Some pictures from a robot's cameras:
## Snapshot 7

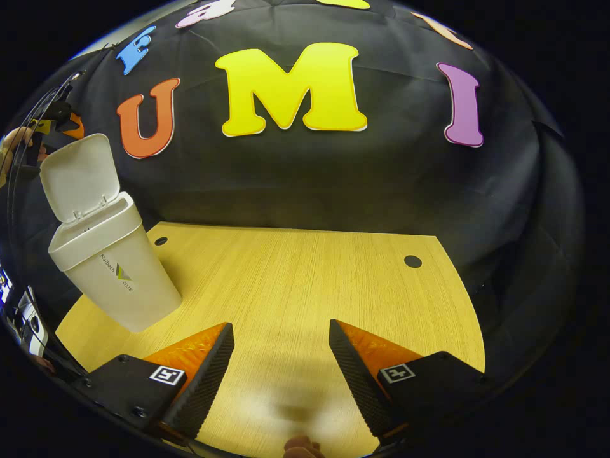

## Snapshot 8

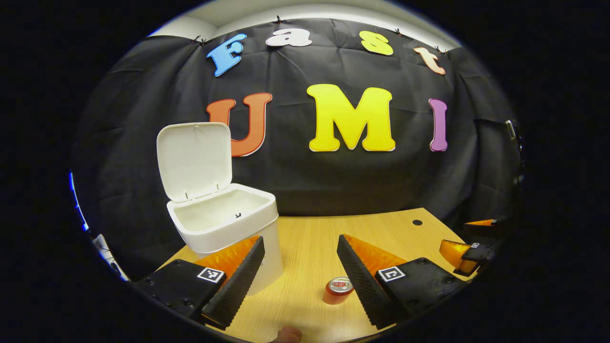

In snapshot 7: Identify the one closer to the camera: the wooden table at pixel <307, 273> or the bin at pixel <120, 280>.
The bin.
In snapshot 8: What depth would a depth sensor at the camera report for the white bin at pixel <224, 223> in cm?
17.6 centimeters.
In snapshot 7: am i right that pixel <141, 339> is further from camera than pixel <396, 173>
No.
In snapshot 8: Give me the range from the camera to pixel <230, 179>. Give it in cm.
36.9 centimeters.
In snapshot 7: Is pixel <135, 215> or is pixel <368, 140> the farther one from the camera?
Pixel <368, 140>.
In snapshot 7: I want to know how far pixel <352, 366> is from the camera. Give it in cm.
8.8 centimeters.
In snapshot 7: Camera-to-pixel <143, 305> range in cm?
28.6 centimeters.
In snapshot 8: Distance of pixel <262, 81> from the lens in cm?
49.3 centimeters.
